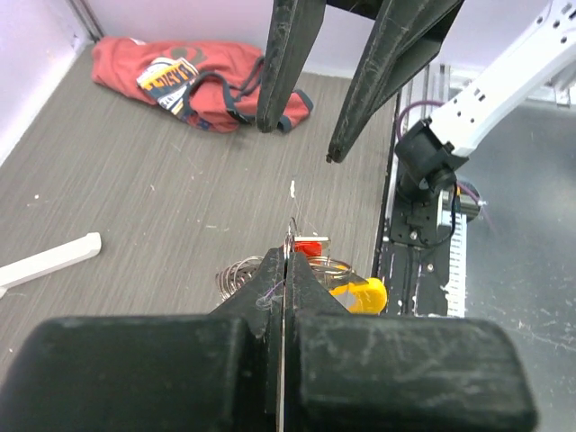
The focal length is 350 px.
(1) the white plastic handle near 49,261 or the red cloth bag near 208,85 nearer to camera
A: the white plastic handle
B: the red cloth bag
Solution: A
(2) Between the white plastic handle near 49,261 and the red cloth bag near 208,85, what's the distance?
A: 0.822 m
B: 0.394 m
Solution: B
